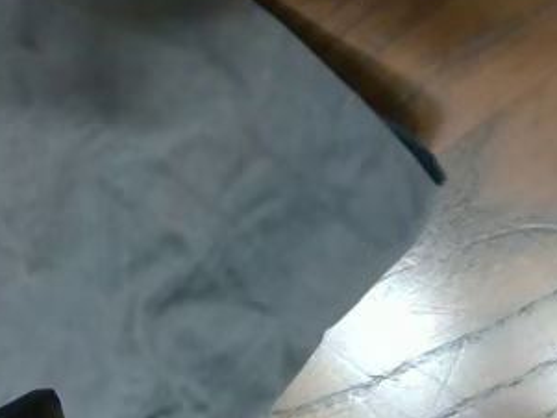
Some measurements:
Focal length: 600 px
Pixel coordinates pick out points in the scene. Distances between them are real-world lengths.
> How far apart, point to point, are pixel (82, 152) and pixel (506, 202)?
I'd say 11.9 centimeters.
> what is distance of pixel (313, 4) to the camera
15.2 centimeters from the camera.
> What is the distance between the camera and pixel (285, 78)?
Around 15.9 centimeters.
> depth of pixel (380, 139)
Looks like 15.9 centimeters.
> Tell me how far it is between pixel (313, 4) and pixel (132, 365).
About 12.4 centimeters.
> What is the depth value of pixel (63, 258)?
Around 18.8 centimeters.
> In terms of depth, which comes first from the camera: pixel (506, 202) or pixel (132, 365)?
Going with pixel (506, 202).
